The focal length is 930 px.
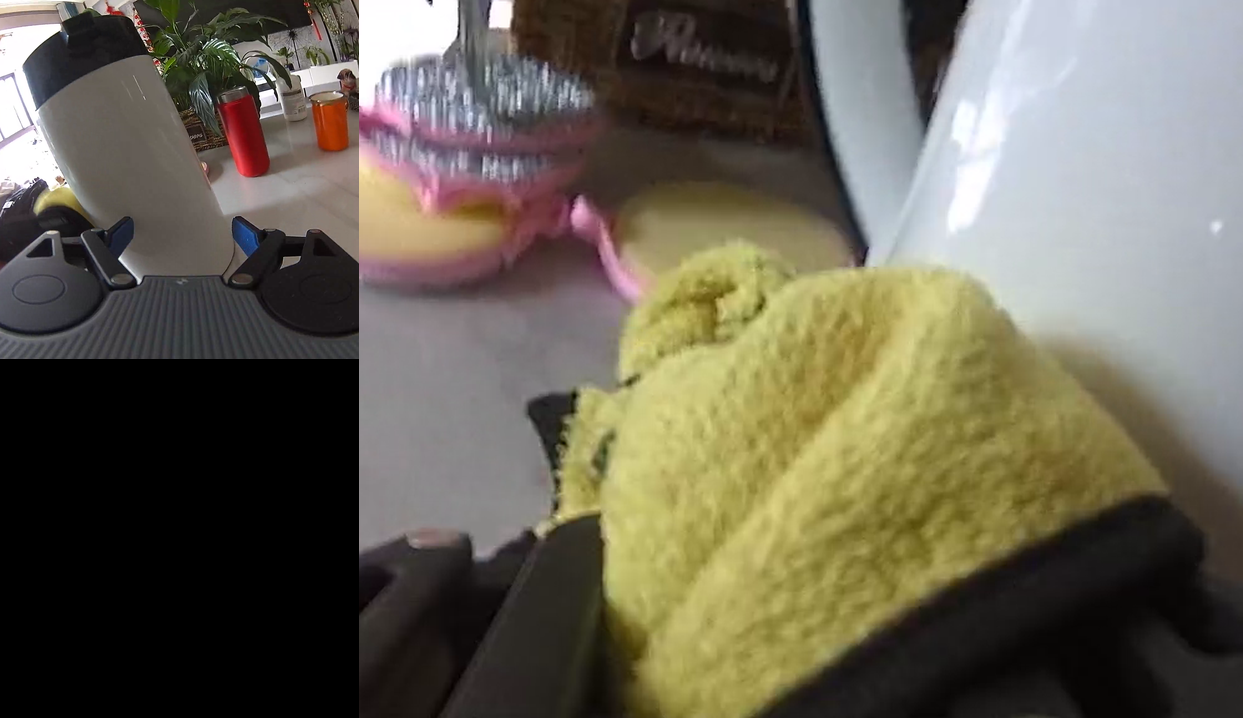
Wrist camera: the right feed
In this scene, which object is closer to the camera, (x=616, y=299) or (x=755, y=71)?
(x=616, y=299)

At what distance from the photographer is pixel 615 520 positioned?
9.0 centimetres

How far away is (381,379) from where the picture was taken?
0.307m

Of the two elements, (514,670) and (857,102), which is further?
(857,102)

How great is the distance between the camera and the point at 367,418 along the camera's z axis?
0.954ft

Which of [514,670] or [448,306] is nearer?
[514,670]

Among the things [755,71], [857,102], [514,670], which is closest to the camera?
[514,670]

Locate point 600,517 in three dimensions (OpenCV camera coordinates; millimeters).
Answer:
(-21, 17, 97)

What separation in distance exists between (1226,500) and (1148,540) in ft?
0.150

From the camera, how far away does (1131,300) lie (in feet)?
0.379

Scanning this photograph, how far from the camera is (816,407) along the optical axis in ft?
0.283

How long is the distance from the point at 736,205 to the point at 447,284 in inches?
5.61

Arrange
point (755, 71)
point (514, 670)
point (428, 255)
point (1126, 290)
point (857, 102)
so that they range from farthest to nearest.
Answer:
point (755, 71)
point (428, 255)
point (857, 102)
point (1126, 290)
point (514, 670)

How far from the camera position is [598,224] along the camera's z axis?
0.379 m

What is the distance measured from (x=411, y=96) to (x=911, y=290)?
365 mm

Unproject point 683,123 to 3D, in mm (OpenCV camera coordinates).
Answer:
(-66, -132, 509)

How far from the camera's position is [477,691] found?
6.7 cm

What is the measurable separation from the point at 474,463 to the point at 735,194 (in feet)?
0.668

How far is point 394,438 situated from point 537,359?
68mm

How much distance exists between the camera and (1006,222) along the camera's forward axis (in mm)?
125

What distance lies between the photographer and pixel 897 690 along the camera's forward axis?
0.239ft

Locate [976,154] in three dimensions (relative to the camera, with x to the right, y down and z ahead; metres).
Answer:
(0.025, -0.029, 0.129)

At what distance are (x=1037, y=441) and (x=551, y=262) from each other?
1.094ft
